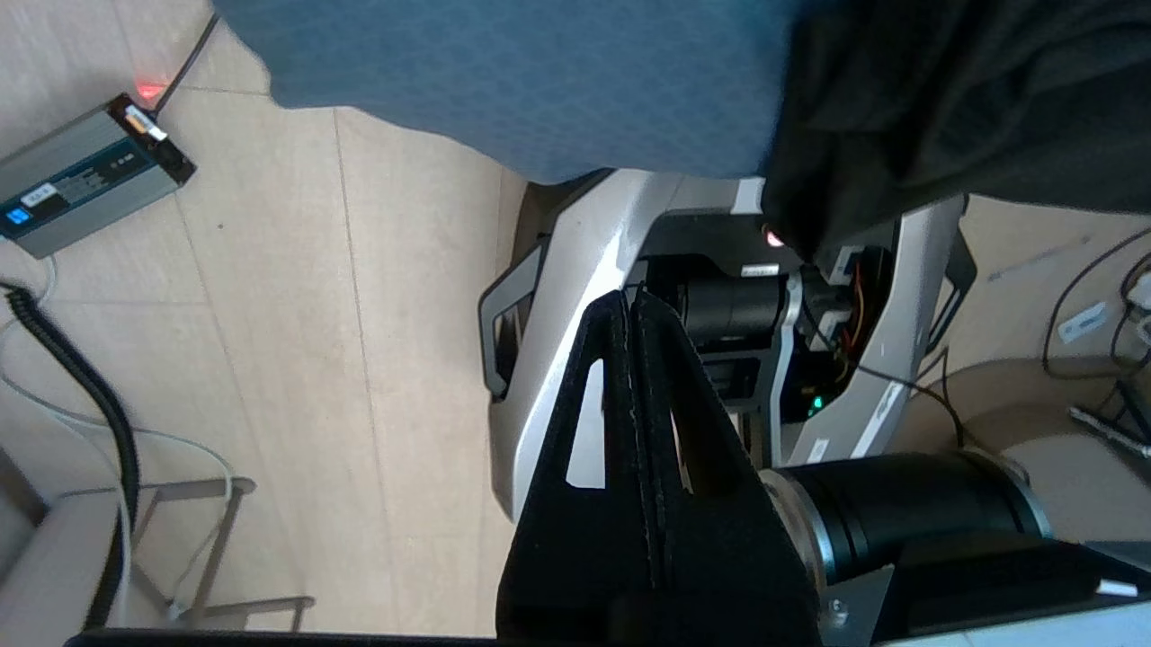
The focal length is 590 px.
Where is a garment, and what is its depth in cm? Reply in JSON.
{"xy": [577, 88], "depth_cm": 15.9}
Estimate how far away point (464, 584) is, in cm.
140.9
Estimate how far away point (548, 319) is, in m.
0.609
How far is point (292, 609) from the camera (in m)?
1.370
